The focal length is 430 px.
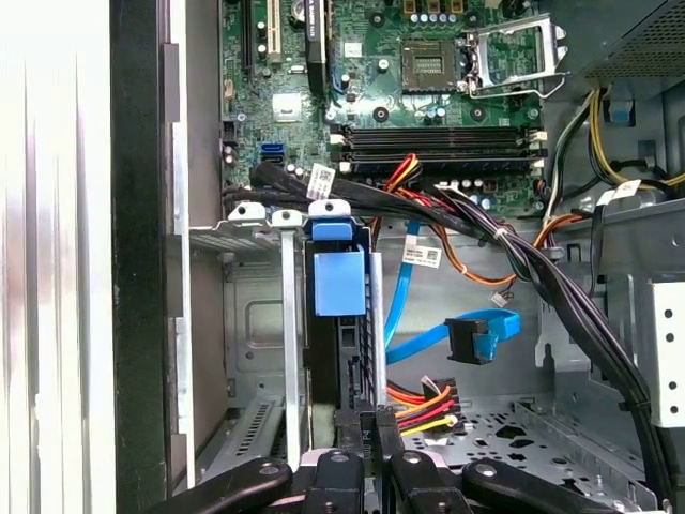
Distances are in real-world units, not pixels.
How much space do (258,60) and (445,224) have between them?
0.189 meters

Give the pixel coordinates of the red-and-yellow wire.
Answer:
(423, 406)

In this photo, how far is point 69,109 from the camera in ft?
1.085

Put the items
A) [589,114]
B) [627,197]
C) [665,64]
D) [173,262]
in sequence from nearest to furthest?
[173,262] < [627,197] < [665,64] < [589,114]

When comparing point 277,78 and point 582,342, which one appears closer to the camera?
point 582,342

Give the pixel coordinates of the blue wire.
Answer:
[475, 335]

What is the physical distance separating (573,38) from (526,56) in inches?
1.46

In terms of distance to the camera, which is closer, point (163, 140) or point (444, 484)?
point (444, 484)

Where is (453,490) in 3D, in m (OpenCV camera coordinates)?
(0.024, 0.050, 0.091)

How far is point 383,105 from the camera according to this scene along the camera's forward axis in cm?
32.2

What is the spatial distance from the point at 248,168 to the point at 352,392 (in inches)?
7.79

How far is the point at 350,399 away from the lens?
0.586ft

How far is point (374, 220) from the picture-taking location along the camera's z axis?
26.8 centimetres

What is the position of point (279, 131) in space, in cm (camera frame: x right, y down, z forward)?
(-4.5, -9.8, 31.8)

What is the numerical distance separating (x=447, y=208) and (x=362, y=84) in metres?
0.126

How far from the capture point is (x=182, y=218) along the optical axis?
0.539 ft

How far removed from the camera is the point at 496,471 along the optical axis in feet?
0.322

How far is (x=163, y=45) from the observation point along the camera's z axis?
0.540 feet

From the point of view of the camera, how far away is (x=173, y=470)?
0.523ft
